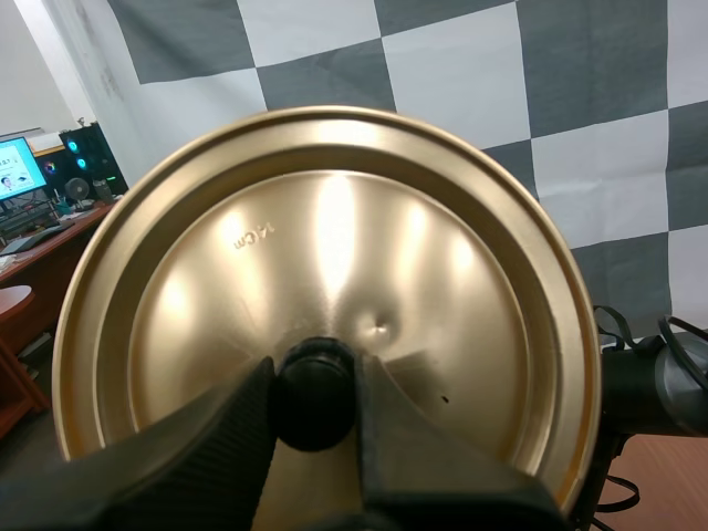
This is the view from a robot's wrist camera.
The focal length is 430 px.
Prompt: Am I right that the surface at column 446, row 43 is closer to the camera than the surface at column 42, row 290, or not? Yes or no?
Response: Yes

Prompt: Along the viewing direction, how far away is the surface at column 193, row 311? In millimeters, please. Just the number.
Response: 148

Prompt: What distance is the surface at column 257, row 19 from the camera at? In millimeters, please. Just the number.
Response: 512

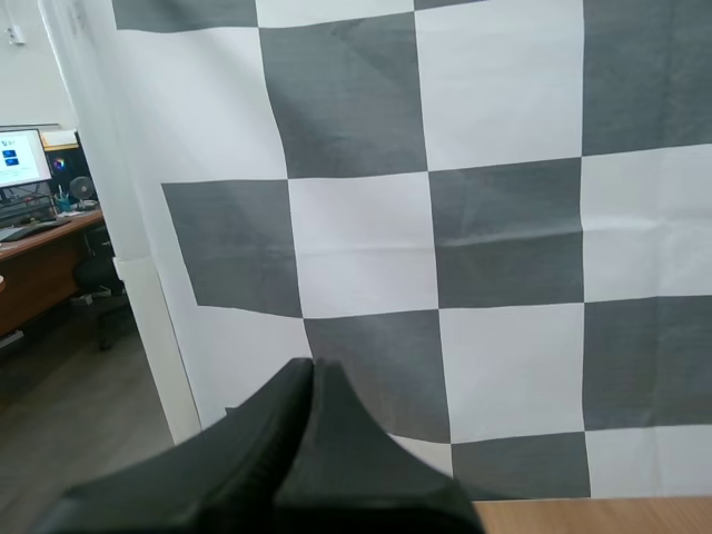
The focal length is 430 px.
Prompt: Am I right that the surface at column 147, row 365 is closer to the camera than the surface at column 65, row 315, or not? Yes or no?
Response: Yes

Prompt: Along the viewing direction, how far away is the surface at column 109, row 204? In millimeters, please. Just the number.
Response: 480

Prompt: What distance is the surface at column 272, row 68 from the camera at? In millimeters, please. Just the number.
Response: 444

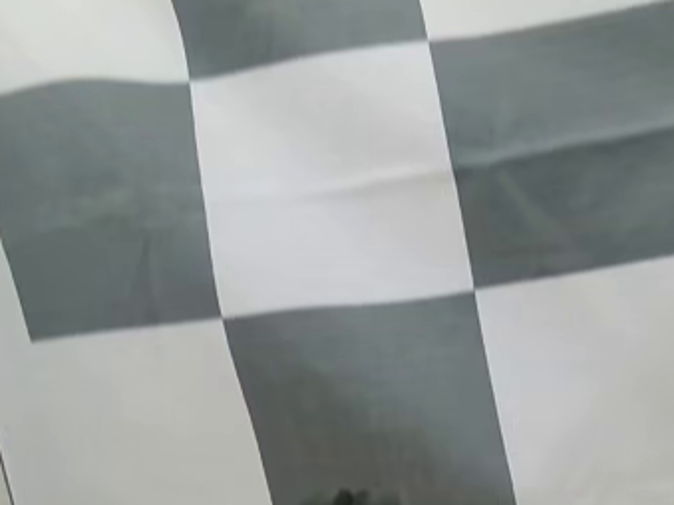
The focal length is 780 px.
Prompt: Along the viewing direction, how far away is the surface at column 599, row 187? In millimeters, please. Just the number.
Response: 458

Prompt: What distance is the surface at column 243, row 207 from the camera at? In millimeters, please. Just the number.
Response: 492

